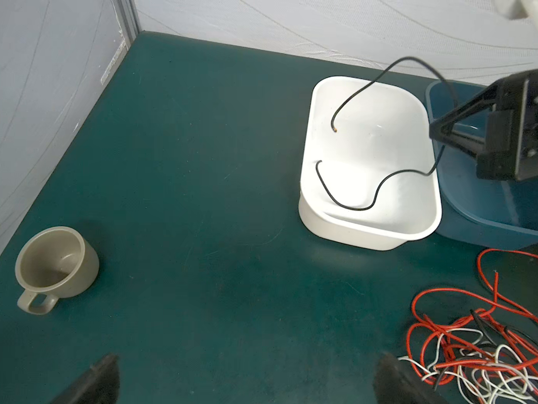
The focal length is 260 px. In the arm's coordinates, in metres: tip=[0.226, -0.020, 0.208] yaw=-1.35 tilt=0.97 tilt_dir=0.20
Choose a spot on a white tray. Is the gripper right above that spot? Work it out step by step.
White tray: at (379, 142)
Going straight down, the gripper lands at: (235, 374)
Offset right in the image ~ 0.232 m
Offset up in the image ~ 0.308 m
Image right, in the arm's axes = (cos(yaw), sin(yaw)) = (cos(-1.35), sin(-1.35)) = (0.219, -0.976)
Image up, in the arm's axes = (-sin(yaw), cos(yaw)) = (0.976, 0.219)
Move = offset right * image right + offset up * image up = 0.232 * (0.219, -0.976) + 0.308 * (0.976, 0.219) = (0.351, -0.159) m
Target = tip + move = (0.226, -0.020) + (0.351, -0.159) = (0.577, -0.179) m
Length of the move = sqrt(0.351**2 + (-0.159)**2) = 0.385 m
Lined up (within 0.02 m)? 0.385 >= 0.02, so no
